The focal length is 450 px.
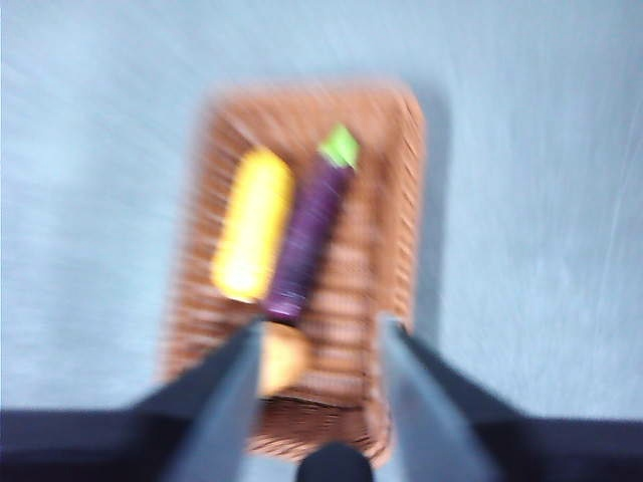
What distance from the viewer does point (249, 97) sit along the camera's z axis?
1.327 feet

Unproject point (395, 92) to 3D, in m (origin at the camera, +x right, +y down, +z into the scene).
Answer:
(0.054, -0.120, 0.371)

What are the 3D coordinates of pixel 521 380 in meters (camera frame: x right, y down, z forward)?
(0.153, 0.112, 0.361)

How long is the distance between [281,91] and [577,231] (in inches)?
10.91

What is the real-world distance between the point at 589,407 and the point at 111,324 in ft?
1.42

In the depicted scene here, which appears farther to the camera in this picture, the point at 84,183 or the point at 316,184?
the point at 84,183

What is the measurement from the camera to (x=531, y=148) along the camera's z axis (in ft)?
1.33

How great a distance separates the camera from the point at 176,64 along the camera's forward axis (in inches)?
20.55

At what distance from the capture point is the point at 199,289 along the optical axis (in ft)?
1.30

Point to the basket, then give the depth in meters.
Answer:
(392, 201), 0.384 meters

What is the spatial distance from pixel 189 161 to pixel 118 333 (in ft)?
0.62

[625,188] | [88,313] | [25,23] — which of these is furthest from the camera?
[25,23]

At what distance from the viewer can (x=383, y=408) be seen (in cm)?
33.4

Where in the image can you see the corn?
[251,226]

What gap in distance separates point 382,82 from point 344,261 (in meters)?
0.18

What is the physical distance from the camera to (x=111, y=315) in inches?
18.06

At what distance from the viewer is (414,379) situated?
9.4 centimetres

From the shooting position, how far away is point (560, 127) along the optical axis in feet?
1.33
